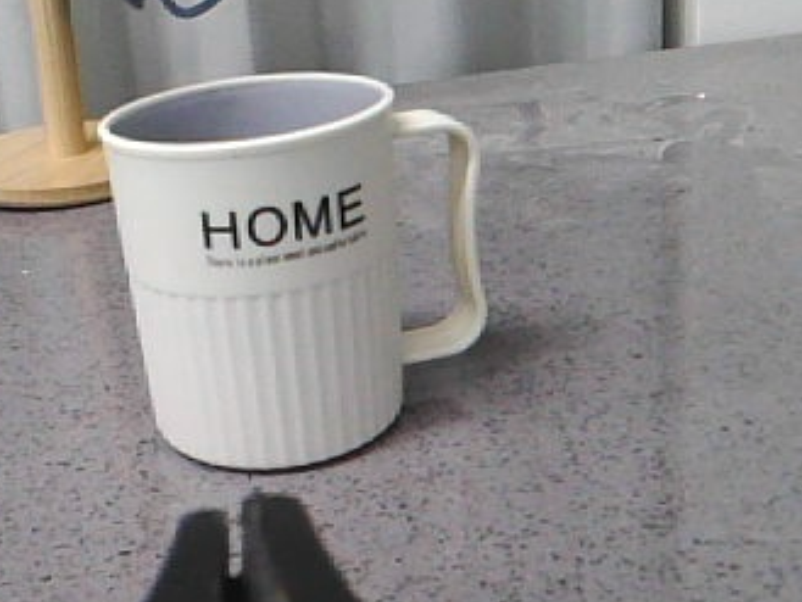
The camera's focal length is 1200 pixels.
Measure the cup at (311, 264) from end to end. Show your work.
Physical size ≈ 11.7 cm
Edges: (276, 76), (347, 452)
Apparent size = sqrt((347 - 276)^2 + (452 - 76)^2) = 383 px
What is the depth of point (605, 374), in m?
0.369
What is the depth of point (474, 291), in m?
0.365
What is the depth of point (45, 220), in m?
0.581
